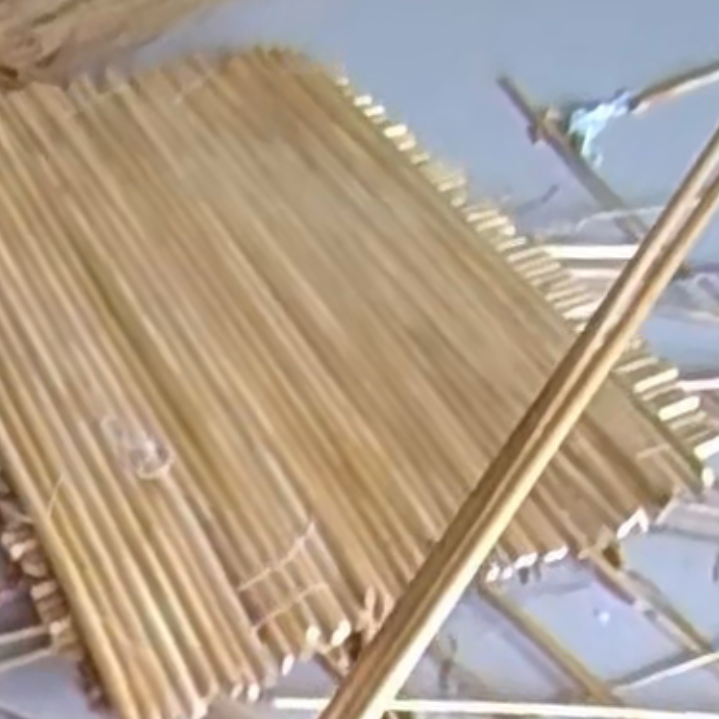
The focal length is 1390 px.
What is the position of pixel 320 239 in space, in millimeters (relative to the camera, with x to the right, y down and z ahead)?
(-27, -82, 947)

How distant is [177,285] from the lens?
90.6 cm

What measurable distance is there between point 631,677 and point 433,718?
124 millimetres

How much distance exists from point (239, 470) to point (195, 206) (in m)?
0.218

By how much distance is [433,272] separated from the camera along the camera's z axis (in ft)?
3.106

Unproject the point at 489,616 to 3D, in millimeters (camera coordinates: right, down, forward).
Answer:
(73, 145, 824)

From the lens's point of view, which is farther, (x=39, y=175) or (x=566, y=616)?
(x=39, y=175)

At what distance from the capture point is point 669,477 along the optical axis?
0.853 meters

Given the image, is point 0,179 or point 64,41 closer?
point 0,179

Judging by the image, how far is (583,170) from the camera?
1.094 metres

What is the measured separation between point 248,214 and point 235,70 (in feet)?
0.492

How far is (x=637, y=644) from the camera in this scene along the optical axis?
0.830 meters

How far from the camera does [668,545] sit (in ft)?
2.889

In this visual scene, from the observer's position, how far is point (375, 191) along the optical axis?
0.994 m

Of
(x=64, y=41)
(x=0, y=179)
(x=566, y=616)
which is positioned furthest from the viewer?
(x=64, y=41)

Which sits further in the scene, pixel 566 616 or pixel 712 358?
pixel 712 358

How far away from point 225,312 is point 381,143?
0.691 ft

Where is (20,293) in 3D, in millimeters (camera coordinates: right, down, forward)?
(-217, -42, 881)

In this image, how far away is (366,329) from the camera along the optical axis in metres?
0.899

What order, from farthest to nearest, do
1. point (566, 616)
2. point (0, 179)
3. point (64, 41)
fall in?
point (64, 41) → point (0, 179) → point (566, 616)

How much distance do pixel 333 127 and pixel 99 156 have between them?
0.177m

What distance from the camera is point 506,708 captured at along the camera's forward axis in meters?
0.777

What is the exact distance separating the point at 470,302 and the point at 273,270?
131 millimetres
